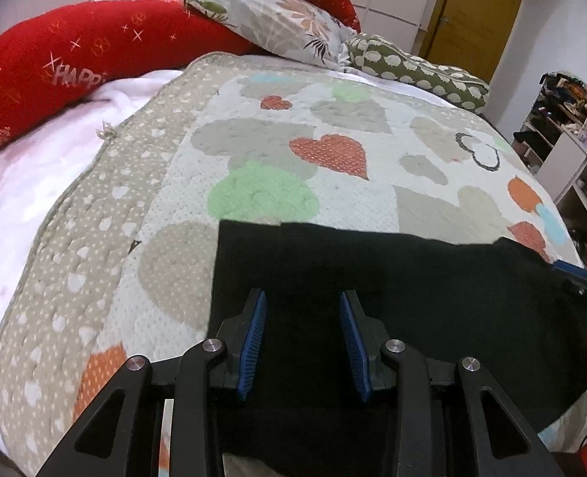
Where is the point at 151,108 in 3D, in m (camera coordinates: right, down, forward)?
(-0.196, -0.178, 0.284)

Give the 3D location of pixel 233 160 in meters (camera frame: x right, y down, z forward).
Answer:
(-0.061, -0.079, 0.250)

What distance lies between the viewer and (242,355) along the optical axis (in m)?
0.076

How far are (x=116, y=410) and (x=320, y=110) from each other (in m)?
0.388

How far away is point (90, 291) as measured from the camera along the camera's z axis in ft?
0.471

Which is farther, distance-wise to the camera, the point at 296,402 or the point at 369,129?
the point at 369,129

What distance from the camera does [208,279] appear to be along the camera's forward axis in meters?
0.169

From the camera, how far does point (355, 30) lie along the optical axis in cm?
67.8

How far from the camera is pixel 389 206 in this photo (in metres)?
0.238

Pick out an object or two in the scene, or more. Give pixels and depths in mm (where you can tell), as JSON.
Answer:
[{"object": "green spotted bolster", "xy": [423, 71], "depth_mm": 503}, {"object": "white blanket", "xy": [23, 188]}, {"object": "wooden door", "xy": [473, 16]}, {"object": "heart-patterned quilt", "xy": [284, 151], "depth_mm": 271}, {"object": "floral pillow", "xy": [279, 20], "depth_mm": 421}]

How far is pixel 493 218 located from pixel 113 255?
409 millimetres

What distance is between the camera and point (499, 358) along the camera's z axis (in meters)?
0.138

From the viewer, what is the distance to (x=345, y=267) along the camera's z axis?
0.560ft

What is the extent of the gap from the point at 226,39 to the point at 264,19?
9.6cm

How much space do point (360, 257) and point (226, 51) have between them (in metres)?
0.564

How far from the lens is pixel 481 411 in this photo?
4.3 cm

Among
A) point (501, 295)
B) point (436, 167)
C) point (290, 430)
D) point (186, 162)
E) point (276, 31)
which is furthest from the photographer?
point (276, 31)

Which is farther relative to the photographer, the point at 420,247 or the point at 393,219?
the point at 393,219
